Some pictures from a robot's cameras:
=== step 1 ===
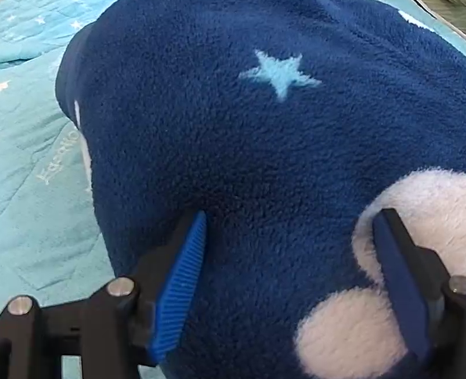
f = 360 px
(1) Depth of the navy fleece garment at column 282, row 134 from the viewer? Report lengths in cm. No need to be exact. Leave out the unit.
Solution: 12
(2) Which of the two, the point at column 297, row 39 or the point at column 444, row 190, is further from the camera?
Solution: point at column 297, row 39
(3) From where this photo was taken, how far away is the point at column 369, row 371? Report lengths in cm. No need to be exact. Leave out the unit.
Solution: 9
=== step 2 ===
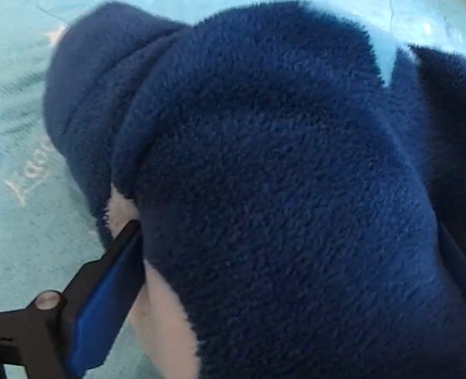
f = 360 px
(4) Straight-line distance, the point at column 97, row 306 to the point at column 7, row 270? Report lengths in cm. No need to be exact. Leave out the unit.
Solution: 9
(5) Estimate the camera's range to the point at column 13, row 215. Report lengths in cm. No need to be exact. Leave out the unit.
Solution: 15
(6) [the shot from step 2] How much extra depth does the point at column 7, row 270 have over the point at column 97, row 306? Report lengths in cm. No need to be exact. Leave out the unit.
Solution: 5
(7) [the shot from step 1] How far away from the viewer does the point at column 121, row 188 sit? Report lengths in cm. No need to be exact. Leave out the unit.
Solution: 13
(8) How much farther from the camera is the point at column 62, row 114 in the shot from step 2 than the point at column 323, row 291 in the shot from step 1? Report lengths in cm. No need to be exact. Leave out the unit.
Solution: 3
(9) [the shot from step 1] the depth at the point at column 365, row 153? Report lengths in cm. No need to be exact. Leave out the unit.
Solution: 11
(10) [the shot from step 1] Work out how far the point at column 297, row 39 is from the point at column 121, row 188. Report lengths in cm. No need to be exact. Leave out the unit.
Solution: 9
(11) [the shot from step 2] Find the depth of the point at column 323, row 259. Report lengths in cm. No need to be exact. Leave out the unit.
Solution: 7
